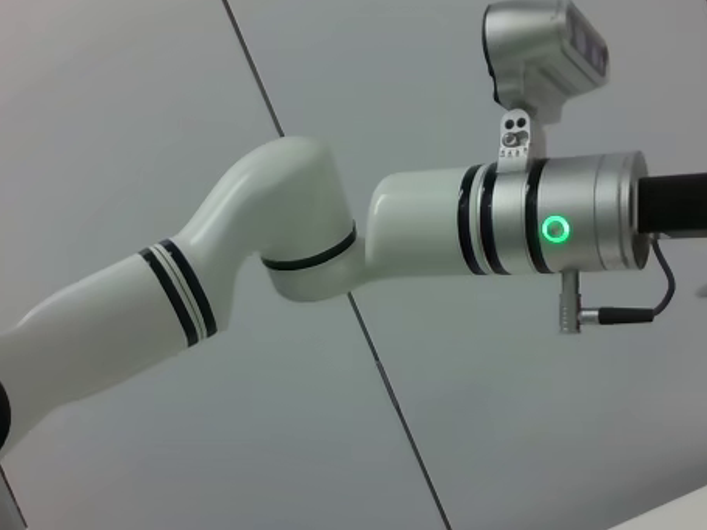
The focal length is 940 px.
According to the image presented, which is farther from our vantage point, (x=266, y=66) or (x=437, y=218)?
(x=266, y=66)

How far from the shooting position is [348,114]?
850mm

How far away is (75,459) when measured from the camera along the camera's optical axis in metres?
0.872

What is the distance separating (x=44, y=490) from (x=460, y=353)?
40.7cm

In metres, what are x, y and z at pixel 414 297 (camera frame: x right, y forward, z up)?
(0.055, 0.847, -0.029)

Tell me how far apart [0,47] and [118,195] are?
0.552 ft

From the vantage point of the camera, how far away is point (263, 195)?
1.658ft

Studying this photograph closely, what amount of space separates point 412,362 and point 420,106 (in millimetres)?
230

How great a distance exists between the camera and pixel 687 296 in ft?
2.728

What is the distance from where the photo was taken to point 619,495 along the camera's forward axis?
836 millimetres

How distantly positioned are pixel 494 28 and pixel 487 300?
39.6 cm

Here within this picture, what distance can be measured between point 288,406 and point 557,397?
0.244 m

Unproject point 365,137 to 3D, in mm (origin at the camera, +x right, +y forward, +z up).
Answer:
(11, 849, 114)

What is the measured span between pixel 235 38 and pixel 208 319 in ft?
1.382

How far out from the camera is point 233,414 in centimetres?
86.1

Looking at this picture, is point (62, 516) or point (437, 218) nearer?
point (437, 218)

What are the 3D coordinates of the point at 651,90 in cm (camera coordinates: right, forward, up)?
(26.2, 83.7, 15.2)

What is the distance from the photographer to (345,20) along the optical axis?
850 mm

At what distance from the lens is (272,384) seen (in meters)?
0.859

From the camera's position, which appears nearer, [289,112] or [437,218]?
[437,218]

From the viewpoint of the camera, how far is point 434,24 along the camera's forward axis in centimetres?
84.6
